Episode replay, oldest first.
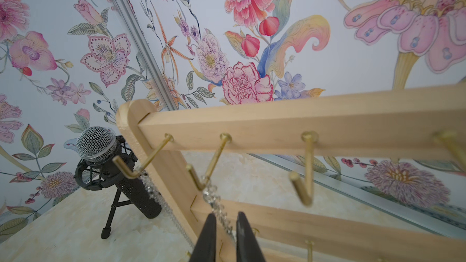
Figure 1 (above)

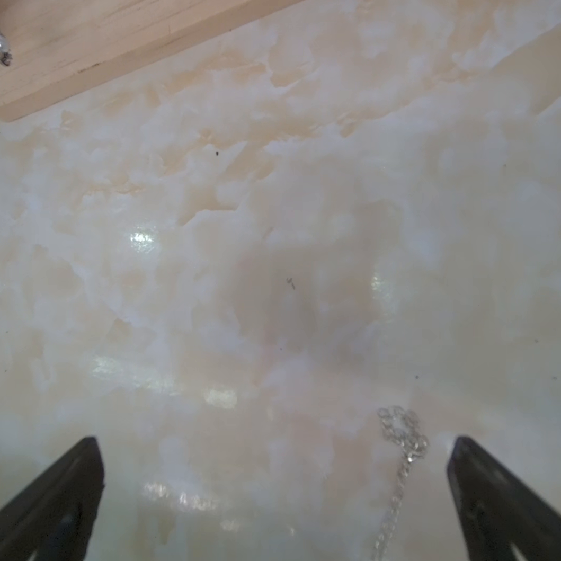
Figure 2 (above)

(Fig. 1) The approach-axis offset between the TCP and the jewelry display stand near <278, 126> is 6 millimetres.
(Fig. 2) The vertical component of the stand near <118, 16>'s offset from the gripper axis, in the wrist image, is 108 millimetres up.
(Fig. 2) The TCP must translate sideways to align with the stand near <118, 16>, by 71 millimetres left.
